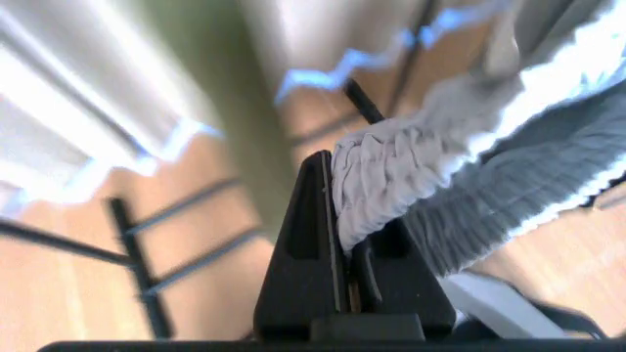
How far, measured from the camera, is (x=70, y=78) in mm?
596

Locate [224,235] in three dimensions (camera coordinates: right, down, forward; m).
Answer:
(-0.223, 0.155, 0.829)

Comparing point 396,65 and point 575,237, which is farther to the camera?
point 396,65

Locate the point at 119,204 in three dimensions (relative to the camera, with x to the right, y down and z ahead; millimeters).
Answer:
(-519, 80, 864)

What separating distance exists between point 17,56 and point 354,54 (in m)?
0.760

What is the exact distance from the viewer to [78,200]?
883 mm

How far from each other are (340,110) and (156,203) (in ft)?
1.931

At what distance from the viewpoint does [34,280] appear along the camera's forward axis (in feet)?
2.648

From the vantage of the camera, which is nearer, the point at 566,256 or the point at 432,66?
the point at 566,256

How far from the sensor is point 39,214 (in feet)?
2.859

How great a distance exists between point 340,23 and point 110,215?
80.0 cm

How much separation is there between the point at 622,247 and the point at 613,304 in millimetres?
135

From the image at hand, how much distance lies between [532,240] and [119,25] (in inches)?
39.25

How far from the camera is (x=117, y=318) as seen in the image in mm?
765

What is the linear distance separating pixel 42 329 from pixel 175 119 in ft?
1.986

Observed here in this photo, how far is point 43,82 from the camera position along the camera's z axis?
575 millimetres

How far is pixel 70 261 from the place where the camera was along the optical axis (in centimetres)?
82.4

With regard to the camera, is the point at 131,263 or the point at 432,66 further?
the point at 432,66

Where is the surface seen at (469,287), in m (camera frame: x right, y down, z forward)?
(0.275, 0.193, 0.542)

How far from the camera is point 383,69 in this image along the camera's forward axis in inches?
39.12

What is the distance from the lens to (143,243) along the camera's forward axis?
2.713ft
